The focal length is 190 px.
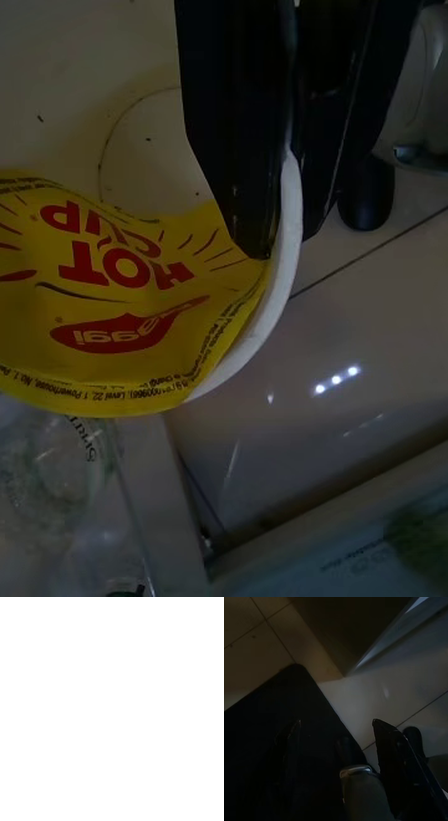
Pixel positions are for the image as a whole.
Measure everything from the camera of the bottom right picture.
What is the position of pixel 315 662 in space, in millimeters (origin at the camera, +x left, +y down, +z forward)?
(71, -162, 645)

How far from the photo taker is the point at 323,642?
601mm

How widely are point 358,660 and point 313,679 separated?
24.6cm

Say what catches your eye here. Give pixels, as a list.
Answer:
- black mat [250,755]

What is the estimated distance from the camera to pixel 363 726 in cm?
66.4

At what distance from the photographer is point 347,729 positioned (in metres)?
0.659

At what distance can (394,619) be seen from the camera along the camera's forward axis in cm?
24.0

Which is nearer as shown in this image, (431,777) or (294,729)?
(431,777)

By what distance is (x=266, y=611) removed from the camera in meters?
0.640

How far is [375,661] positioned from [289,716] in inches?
13.98

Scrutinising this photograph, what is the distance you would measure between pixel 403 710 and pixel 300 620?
18.89 inches

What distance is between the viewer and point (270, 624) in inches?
25.23

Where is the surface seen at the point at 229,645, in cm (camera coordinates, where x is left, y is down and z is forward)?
(38.1, -22.6, 64.2)

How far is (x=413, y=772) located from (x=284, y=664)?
63.5 centimetres

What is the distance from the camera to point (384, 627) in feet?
0.871

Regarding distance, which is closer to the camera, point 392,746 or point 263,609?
point 392,746

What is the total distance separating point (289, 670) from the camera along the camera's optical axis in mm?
644

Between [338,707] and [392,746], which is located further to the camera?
[338,707]
